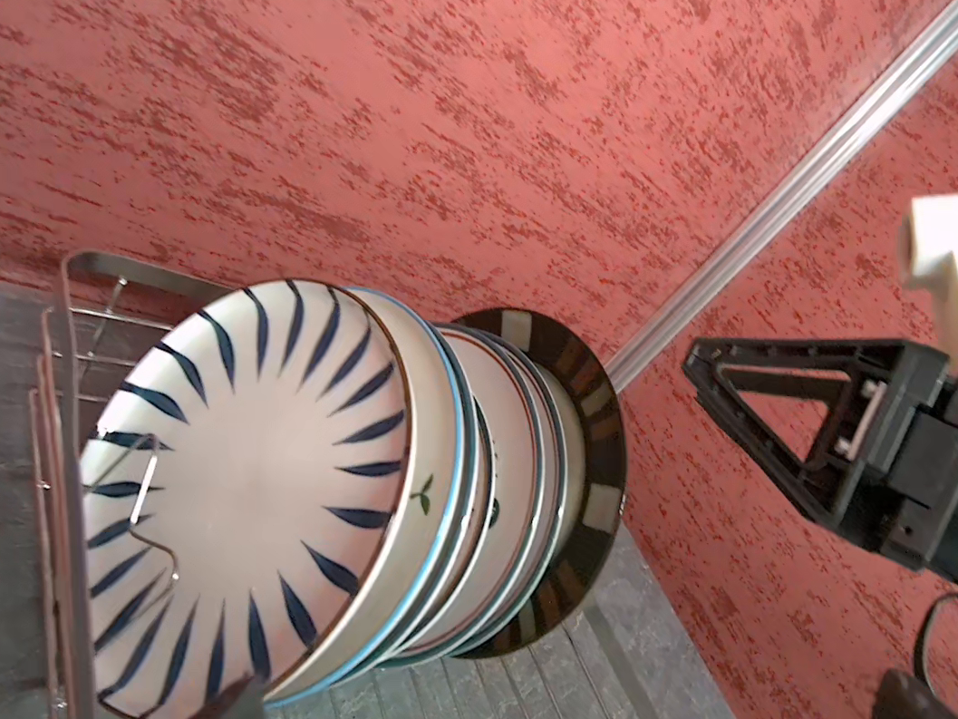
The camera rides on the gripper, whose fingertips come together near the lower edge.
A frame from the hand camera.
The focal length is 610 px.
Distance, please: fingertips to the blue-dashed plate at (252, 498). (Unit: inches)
10.1 inches

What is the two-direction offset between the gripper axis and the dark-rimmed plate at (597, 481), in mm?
right: 22 millimeters, then down: 152 millimeters

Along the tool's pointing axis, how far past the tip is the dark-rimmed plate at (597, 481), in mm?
254 millimeters

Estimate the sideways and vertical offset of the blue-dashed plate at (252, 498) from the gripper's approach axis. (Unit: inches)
left: 6.0 inches, then down: 4.1 inches

